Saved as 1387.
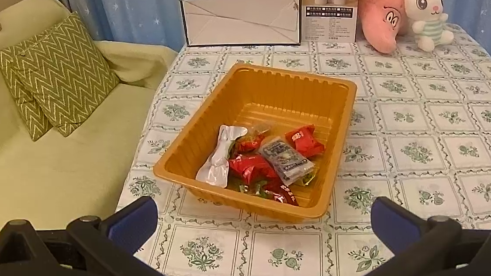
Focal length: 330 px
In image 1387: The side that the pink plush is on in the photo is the right.
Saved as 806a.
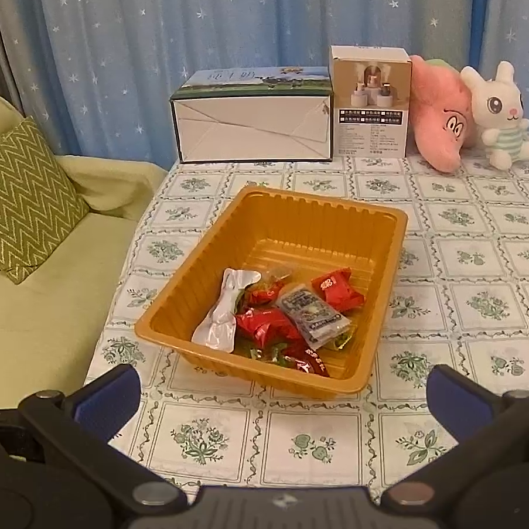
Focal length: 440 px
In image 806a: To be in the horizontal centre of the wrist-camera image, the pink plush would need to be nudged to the left.
